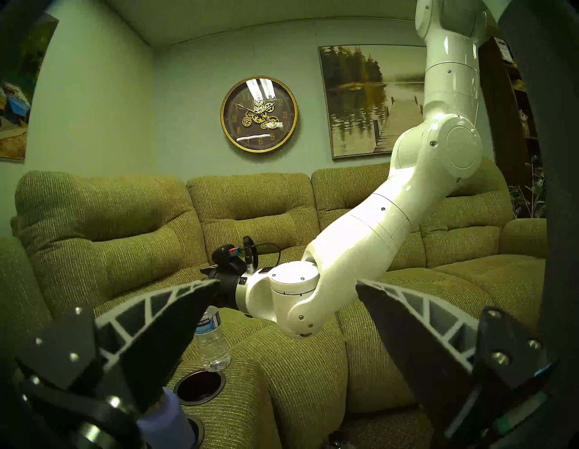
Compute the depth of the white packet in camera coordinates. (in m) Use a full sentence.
I don't see the white packet anywhere in the frame.

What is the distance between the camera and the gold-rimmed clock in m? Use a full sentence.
Looking through the camera, the gold-rimmed clock is about 1.65 m away.

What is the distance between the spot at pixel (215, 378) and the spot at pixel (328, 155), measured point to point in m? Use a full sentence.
The vector from the spot at pixel (215, 378) to the spot at pixel (328, 155) has a length of 1.62 m.

